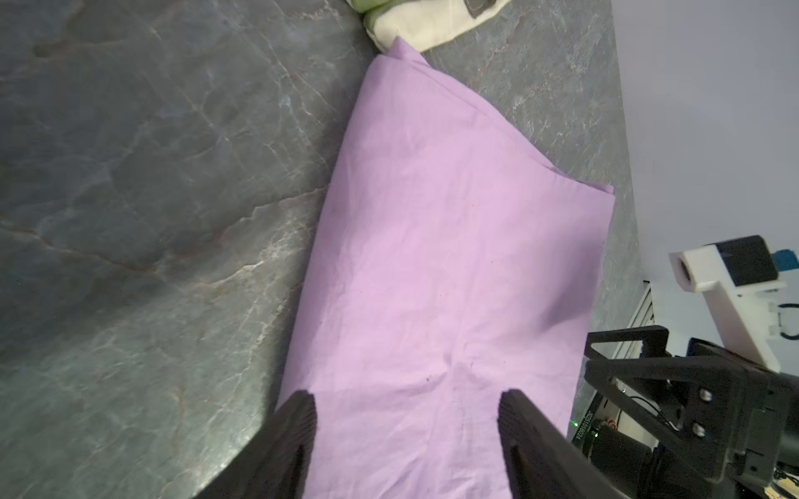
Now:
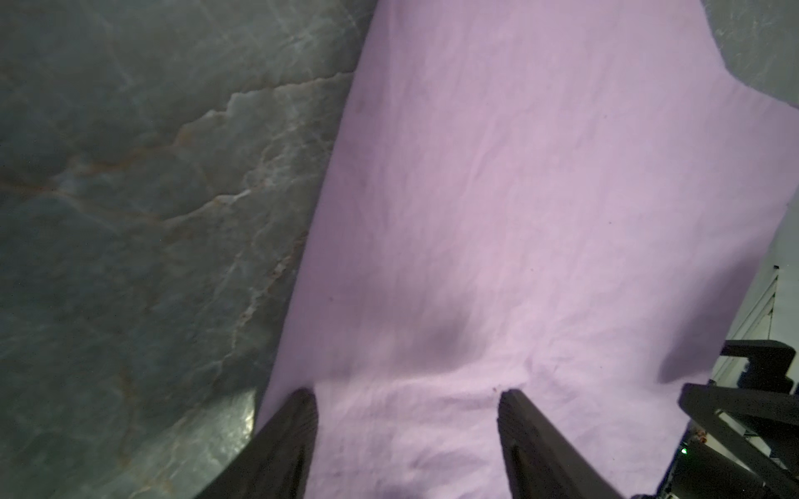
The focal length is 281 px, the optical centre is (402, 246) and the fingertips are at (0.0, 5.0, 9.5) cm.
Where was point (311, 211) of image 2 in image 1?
[302, 271]
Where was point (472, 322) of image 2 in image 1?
[407, 333]
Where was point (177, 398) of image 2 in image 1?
[211, 401]
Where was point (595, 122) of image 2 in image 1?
[467, 208]
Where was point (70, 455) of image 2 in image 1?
[141, 444]
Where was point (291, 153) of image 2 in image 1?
[288, 237]
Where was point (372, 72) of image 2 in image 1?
[338, 193]
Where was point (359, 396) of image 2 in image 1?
[342, 397]
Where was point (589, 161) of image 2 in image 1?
[467, 229]
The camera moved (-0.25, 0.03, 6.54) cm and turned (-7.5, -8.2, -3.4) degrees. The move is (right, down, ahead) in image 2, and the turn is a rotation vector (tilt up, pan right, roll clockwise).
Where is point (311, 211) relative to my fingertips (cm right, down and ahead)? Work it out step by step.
Match in image 1: (302, 271)
Lens distortion: small
With the camera's turn undone = (302, 271) rotated by (7.5, 8.2, 3.4) degrees = (345, 229)
Parallax in x = 345 - 311 = 34 px
Pixels from centre = 345 - 402 = -57 px
Depth = (focal length * move right - pixels from centre * move ahead) / parallax = (281 * (-0.25) - (-57) * 6.54) / 34 = (-70.25 - (-372.78)) / 34 = 302.53 / 34 = 8.9 cm
Right of the camera = (x - centre x) * depth / focal length = (311 - 402) * 8.9 / 281 = -2.9 cm
Down from the camera = (y - centre y) * depth / focal length = (211 - 246) * 8.9 / 281 = -1.1 cm
From the fingertips = (right, down, depth) - fingertips = (-2.9, -1.1, 8.9) - (0.0, 5.0, 9.5) = (-2.9, -6.1, -0.6) cm
Would closing now pinch that exact spot? no
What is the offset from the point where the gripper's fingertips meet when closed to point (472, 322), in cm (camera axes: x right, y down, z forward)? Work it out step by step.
Match in image 1: (407, 333)
Lens distortion: small
With the camera's turn undone = (407, 333) rotated by (7.5, 8.2, 3.4) degrees = (443, 296)
Parallax in x = 443 - 472 = -29 px
Pixels from centre = 443 - 402 = 41 px
Depth = (focal length * move right - pixels from centre * move ahead) / parallax = (281 * (-0.25) - 41 * 6.54) / (-29) = (-70.25 - 268.14) / (-29) = -338.39 / (-29) = 11.7 cm
Right of the camera: about 2.9 cm
Down from the camera: about 3.0 cm
From the fingertips = (right, down, depth) - fingertips = (2.9, 3.0, 11.7) - (0.0, 5.0, 9.5) = (2.9, -2.0, 2.2) cm
Would closing now pinch that exact spot? no
